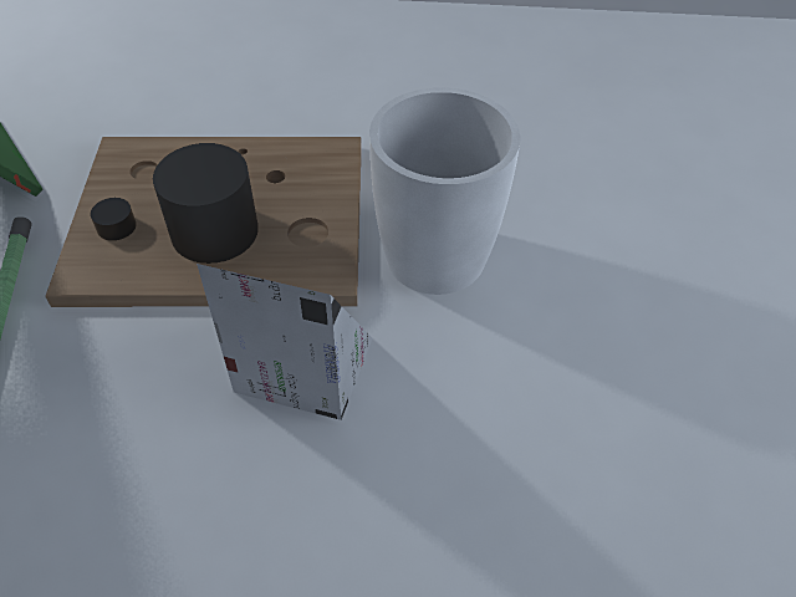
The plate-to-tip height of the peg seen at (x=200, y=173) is 0.044 m.
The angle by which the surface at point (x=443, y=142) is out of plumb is 3 degrees.
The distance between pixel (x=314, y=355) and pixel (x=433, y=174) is 0.150 m.
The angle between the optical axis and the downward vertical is 39 degrees.
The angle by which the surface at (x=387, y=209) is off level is 87 degrees.
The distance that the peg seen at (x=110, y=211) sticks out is 0.013 m.
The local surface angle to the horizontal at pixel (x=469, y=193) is 89 degrees.
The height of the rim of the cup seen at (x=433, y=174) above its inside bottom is 0.086 m.
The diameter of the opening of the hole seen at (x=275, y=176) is 0.012 m.
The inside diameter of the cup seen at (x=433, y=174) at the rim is 0.066 m.
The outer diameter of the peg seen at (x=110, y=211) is 0.022 m.
